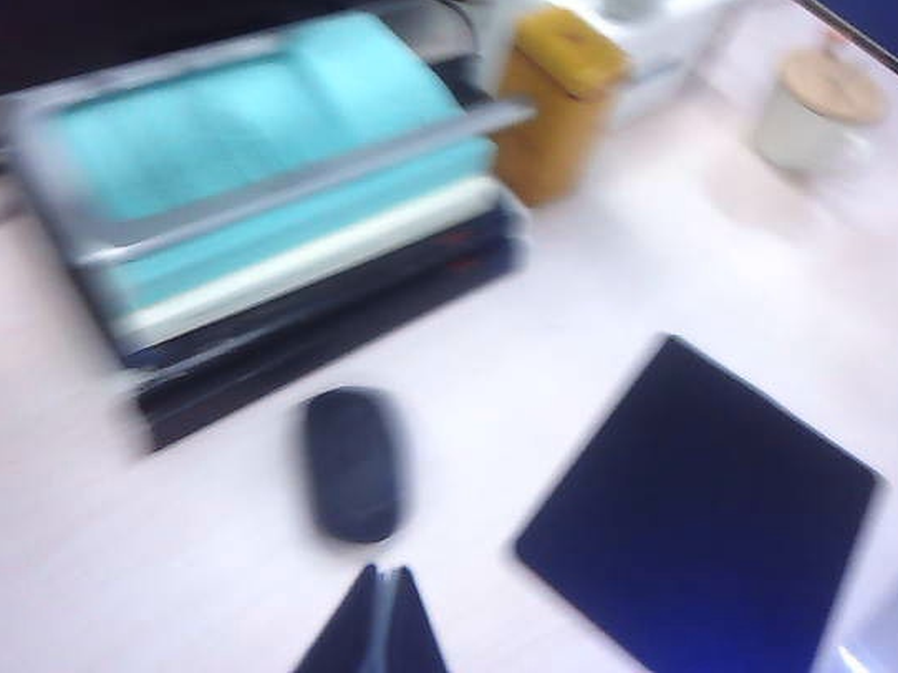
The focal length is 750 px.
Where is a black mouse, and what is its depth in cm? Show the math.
Pixel: (352, 456)
Edge pixels: (342, 388), (361, 541)
Apparent size = √((361 - 342)² + (541 - 388)²) = 154 px
True size ≈ 9.2 cm
Depth = focal length × true size / apparent size = 750 × 9.2 / 154 = 44.8 cm
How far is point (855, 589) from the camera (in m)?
0.471
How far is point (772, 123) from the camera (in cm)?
70.0
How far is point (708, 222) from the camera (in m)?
0.661
